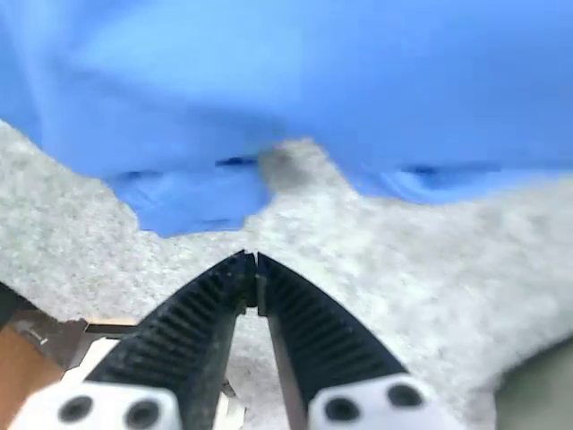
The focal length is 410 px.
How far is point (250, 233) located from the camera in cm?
18.4

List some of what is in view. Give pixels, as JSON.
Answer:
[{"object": "crumpled blue shirt", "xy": [313, 89]}]

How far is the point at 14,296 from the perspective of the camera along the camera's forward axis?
0.206 m

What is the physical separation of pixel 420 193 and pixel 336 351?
0.248 ft

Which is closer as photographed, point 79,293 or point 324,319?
point 324,319

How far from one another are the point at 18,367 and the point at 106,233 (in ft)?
0.365

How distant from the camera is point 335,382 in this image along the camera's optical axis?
83 mm

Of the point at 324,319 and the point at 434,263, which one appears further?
the point at 434,263

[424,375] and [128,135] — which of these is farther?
[424,375]

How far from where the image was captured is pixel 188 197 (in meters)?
0.142

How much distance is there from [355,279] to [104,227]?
12.0 centimetres

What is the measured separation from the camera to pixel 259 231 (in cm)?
18.3

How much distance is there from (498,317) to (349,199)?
101 millimetres

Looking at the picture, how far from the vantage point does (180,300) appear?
4.24 inches

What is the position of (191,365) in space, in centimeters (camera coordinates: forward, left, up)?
(8.7, 1.9, -3.3)

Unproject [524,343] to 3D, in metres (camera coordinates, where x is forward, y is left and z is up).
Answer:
(0.209, -0.124, -0.069)

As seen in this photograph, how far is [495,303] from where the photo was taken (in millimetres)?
195

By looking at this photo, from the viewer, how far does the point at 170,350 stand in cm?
9.1
